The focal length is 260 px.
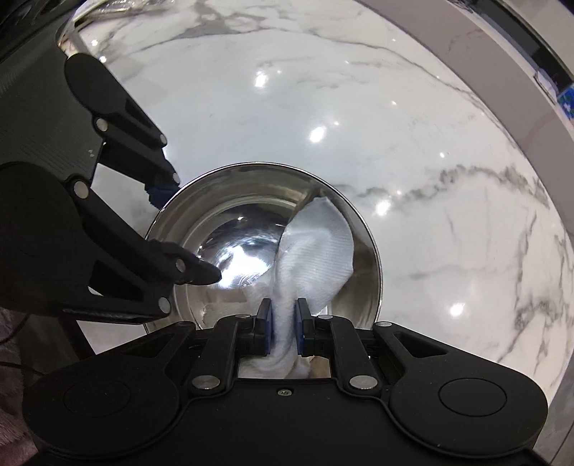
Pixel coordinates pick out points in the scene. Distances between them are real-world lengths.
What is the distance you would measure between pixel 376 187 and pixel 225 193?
18.9 centimetres

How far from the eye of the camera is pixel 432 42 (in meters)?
0.93

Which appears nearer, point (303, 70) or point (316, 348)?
point (316, 348)

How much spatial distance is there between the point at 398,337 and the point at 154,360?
0.249ft

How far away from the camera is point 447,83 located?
13.93 inches

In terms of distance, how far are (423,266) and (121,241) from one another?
27.7 centimetres

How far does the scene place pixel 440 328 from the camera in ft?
0.82

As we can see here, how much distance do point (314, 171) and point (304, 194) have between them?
5.08 inches

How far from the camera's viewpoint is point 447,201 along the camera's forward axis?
0.947 ft

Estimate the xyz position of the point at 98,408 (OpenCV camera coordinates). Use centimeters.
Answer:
(-3.9, 3.5, 3.8)

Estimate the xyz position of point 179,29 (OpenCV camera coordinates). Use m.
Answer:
(-0.177, -0.360, 0.324)

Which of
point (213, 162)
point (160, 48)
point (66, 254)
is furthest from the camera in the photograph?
point (160, 48)

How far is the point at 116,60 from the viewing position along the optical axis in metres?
0.30

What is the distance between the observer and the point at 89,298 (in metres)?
0.07

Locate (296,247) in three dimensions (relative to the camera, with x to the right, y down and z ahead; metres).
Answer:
(0.006, 0.003, 0.147)

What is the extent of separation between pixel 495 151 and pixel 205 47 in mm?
491

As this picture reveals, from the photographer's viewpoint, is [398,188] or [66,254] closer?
[66,254]

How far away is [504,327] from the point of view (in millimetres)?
258

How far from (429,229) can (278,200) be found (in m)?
0.20

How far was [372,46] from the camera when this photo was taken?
1.153ft

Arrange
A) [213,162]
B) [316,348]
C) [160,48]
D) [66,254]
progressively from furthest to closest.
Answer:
[160,48], [213,162], [316,348], [66,254]

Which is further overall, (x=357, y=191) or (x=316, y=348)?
(x=357, y=191)

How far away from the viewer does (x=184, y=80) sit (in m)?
0.29
